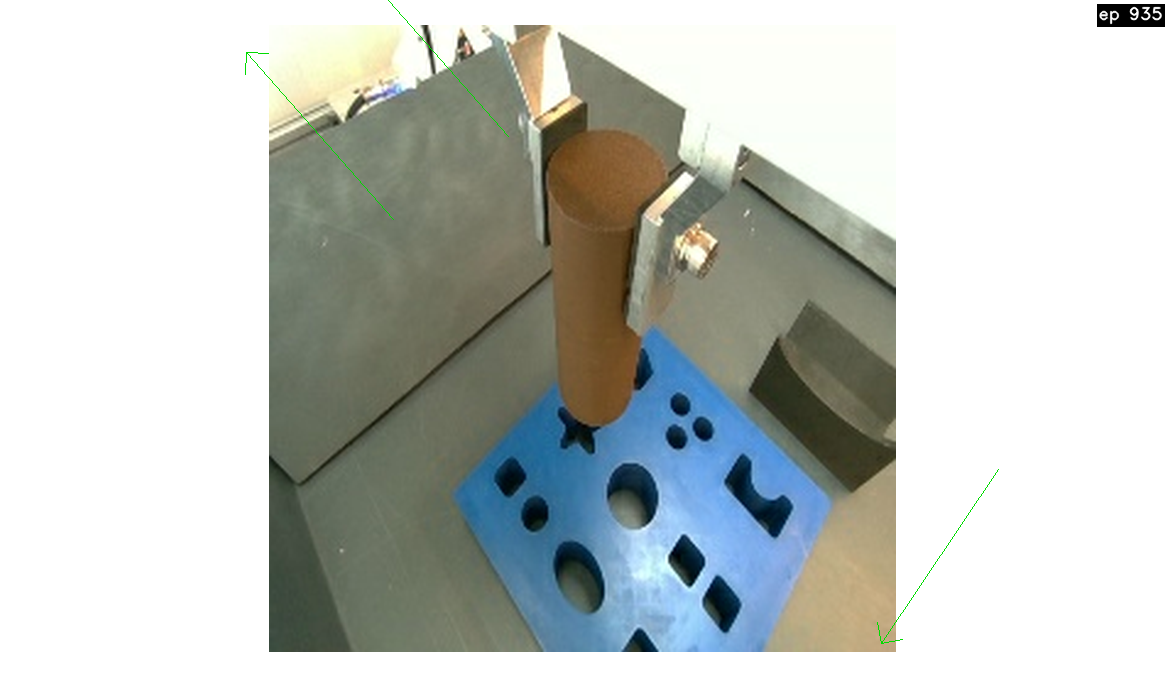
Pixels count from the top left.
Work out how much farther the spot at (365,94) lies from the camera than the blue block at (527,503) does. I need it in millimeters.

Approx. 431 mm.

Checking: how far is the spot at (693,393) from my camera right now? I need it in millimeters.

Approx. 367 mm.

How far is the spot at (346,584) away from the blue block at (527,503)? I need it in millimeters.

Approx. 175 mm.

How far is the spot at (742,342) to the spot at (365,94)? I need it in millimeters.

Approx. 779 mm.

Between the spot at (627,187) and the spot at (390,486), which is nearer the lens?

The spot at (627,187).

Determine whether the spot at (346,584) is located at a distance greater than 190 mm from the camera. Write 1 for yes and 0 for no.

1

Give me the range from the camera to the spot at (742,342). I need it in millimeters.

Approx. 460 mm.

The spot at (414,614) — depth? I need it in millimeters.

Approx. 329 mm.

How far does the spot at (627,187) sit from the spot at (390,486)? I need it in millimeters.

Approx. 355 mm.

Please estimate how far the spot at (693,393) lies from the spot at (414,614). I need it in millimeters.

Approx. 291 mm.

